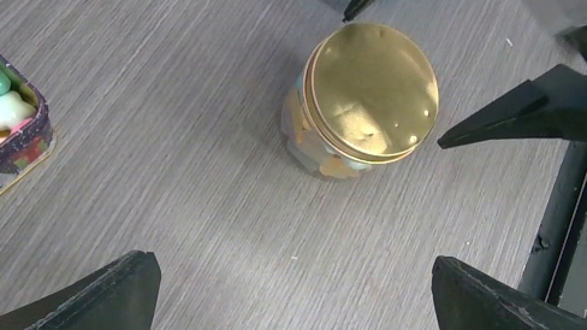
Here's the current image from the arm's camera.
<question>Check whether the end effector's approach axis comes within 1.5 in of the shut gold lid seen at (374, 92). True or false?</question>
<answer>False.</answer>
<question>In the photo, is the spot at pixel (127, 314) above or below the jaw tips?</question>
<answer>Below.</answer>
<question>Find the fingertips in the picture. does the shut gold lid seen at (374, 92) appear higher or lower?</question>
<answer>Higher.</answer>
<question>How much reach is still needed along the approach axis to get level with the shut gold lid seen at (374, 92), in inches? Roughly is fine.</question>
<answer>6 in.</answer>
